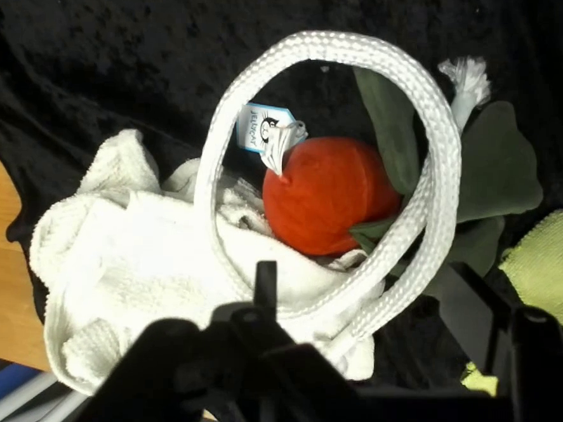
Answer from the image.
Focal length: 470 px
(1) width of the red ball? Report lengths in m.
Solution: approximately 0.072 meters
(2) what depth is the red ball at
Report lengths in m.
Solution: approximately 0.252 meters
